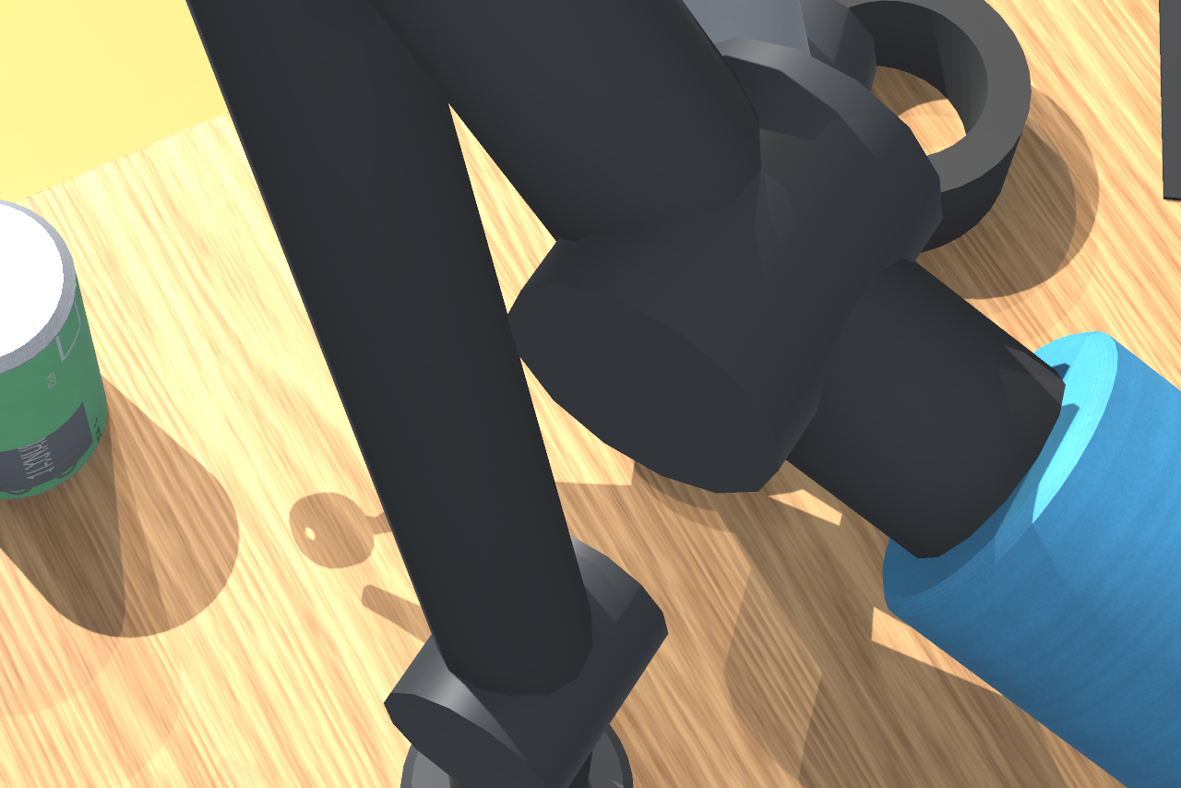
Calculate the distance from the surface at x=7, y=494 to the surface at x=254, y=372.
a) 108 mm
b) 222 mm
a)
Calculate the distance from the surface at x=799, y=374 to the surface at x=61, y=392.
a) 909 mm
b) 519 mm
b)
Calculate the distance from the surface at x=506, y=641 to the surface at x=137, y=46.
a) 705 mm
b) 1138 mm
b)
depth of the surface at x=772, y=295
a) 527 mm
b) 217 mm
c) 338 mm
a)
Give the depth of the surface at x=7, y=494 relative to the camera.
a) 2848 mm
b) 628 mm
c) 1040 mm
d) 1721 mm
c)
